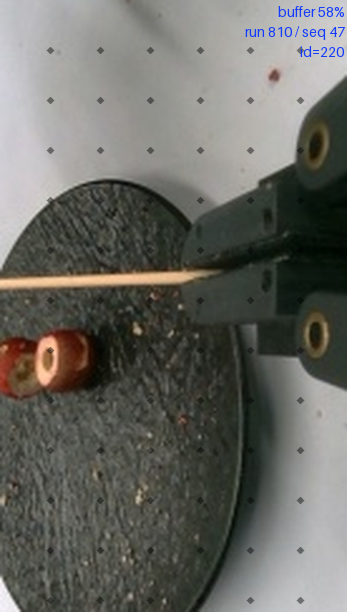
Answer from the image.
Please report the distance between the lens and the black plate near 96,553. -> 9 inches
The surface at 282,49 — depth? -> 8 inches
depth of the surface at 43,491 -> 11 inches
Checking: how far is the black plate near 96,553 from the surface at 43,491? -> 2 inches
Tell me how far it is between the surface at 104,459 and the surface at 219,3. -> 8 inches
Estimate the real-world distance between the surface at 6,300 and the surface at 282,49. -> 8 inches
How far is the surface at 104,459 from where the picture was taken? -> 10 inches
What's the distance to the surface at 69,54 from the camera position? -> 13 inches
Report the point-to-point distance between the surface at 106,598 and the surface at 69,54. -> 12 inches
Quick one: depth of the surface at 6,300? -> 12 inches
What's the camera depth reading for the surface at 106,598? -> 9 inches
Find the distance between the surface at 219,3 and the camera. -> 9 inches
